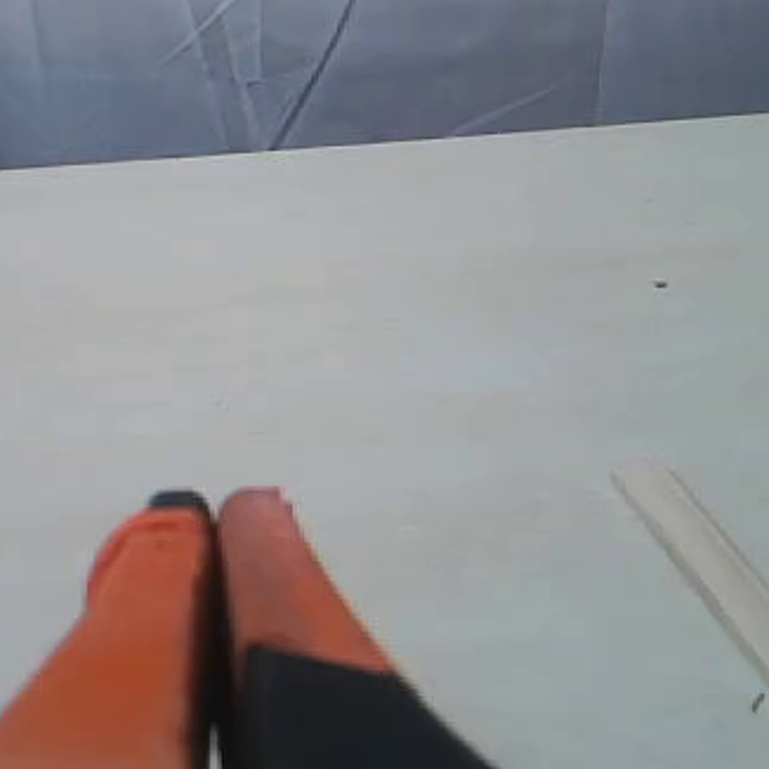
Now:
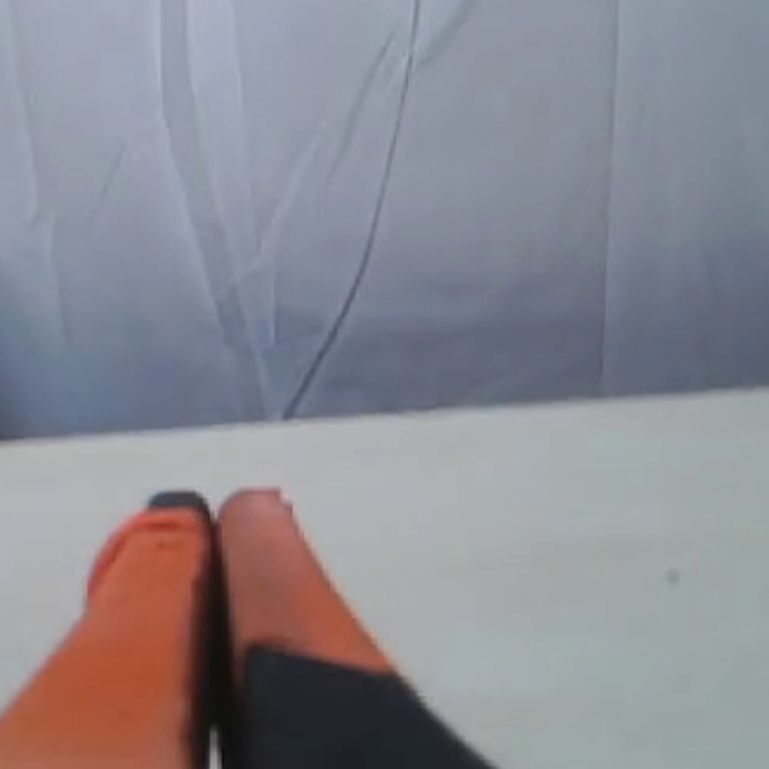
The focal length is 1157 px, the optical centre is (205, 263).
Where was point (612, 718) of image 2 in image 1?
[592, 411]
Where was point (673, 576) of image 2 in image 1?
[659, 285]
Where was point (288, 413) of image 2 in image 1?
[275, 145]
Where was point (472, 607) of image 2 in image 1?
[457, 316]
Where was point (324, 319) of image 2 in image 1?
[312, 50]
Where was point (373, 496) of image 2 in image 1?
[360, 218]
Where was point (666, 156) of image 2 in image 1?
out of view
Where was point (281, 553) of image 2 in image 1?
on the gripper
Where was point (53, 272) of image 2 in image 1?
[27, 1]
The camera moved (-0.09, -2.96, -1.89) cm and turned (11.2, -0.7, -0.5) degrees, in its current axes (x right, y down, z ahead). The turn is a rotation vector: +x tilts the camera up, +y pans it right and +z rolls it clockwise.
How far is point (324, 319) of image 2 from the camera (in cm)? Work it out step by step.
In image 1: (312, 50)
Lens distortion: small
Without the rotation = (312, 50) rotated by (-11.2, 0.7, 0.5) degrees = (325, 279)
Disparity in y = 279 − 319 = -40 px
Pixels from centre = 279 − 263 = 16 px
Depth = (focal length × move down − pixels from centre × move ahead) / disparity = (1157 × (-2.96) − 16 × (-1.89)) / (-40) = (-3424.72 − (-30.24)) / (-40) = -3394.48 / (-40) = 84.9 cm
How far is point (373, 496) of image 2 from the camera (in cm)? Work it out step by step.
In image 1: (360, 218)
Lens distortion: small
Without the rotation = (360, 218) rotated by (-11.2, 0.7, 0.5) degrees = (376, 447)
Disparity in y = 447 − 496 = -49 px
Pixels from centre = 447 − 263 = 184 px
Depth = (focal length × move down − pixels from centre × move ahead) / disparity = (1157 × (-2.96) − 184 × (-1.89)) / (-49) = (-3424.72 − (-347.76)) / (-49) = -3076.96 / (-49) = 62.8 cm
